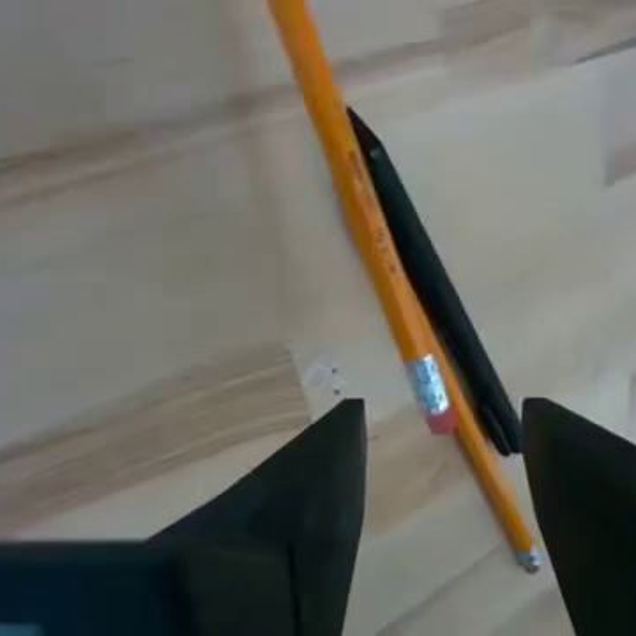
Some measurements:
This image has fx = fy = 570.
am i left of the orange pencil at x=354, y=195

No.

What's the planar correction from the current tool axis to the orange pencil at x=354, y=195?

Shift 2.1 cm left and 3.6 cm up.

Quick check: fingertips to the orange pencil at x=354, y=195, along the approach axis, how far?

About 5.6 cm, forward only.

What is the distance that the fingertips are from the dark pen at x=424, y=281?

6.9 cm in a straight line.

